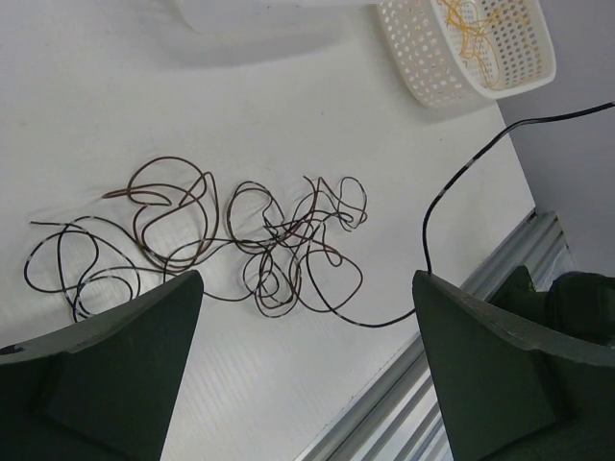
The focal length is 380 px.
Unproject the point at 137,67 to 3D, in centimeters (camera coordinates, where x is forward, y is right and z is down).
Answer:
(28.2, -13.0, -12.7)

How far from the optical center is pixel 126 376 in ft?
0.295

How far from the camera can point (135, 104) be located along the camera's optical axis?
276 millimetres

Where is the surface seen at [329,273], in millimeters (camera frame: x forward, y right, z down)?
(358, 18, 35)

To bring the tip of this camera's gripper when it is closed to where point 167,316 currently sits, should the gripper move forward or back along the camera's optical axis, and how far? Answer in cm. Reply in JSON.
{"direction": "back", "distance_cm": 3.4}

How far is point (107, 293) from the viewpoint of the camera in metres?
0.243

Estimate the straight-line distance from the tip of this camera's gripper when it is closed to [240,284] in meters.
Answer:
0.162

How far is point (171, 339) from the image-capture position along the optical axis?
11.8 centimetres

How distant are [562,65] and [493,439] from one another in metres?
0.748

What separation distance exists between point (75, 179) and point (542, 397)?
27.2cm

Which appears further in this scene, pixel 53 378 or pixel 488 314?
pixel 488 314

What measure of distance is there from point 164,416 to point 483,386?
91mm

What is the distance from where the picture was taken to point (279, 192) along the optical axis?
339 millimetres

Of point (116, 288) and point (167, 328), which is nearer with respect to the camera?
point (167, 328)

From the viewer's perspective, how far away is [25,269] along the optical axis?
219mm

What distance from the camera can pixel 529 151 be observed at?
2.326ft

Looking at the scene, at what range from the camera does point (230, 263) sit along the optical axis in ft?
0.980

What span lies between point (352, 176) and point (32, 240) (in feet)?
0.928

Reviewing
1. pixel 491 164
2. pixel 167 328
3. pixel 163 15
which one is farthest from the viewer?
pixel 491 164

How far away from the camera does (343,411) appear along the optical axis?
1.115ft

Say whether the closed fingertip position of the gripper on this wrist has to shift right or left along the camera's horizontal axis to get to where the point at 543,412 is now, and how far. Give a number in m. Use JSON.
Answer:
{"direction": "right", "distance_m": 0.043}

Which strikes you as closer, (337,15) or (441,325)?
(441,325)

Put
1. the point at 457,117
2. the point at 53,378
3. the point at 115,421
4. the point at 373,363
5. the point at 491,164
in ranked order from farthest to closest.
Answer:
the point at 491,164 → the point at 457,117 → the point at 373,363 → the point at 115,421 → the point at 53,378

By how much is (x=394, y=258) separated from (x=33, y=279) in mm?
324

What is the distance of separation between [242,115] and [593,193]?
66.4 cm

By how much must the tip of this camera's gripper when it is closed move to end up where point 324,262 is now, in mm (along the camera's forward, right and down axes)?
(207, 15, 8)

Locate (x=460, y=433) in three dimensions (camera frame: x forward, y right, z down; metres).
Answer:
(0.104, 0.042, 0.055)
